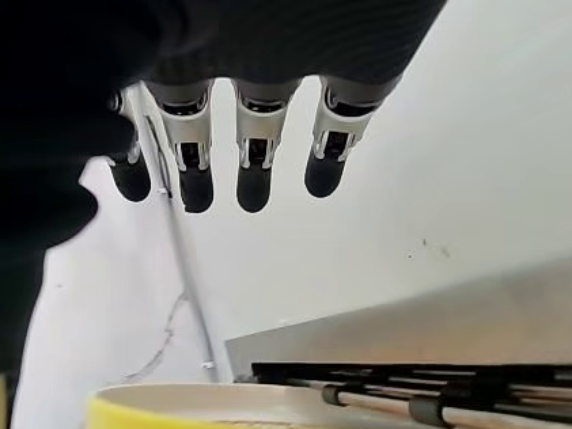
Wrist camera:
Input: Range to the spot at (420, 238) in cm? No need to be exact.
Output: About 16 cm
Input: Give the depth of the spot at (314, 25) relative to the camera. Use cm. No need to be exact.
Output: About 8 cm
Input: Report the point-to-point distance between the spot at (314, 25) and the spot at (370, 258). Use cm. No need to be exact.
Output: About 12 cm
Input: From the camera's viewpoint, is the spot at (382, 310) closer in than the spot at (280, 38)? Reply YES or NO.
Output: NO
